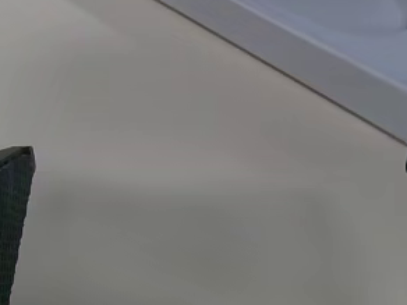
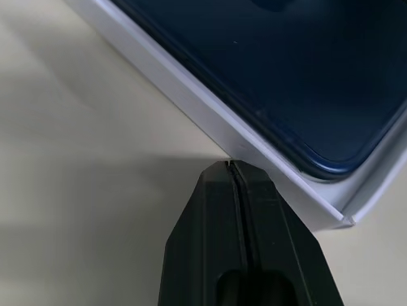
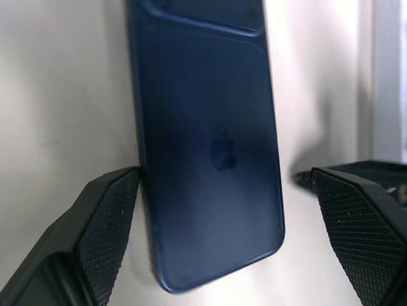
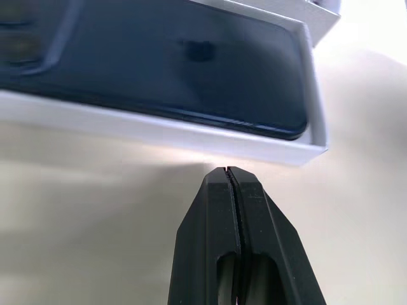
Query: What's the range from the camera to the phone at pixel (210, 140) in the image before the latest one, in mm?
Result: 106 millimeters
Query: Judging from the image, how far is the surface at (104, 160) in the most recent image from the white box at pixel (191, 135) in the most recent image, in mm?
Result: 40 millimeters
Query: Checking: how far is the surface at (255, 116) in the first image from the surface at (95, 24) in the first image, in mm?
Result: 78 millimeters
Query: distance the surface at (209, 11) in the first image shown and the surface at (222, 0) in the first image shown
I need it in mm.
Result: 10 millimeters
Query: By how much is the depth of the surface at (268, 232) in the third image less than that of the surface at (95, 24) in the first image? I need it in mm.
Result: 92 millimeters
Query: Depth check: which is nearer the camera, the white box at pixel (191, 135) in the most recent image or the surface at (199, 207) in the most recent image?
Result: the surface at (199, 207) in the most recent image
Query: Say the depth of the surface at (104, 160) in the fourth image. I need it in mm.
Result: 111 millimeters
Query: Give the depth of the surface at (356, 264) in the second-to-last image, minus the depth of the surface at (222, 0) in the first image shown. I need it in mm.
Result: -126 millimeters
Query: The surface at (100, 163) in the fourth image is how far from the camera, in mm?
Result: 110 millimeters
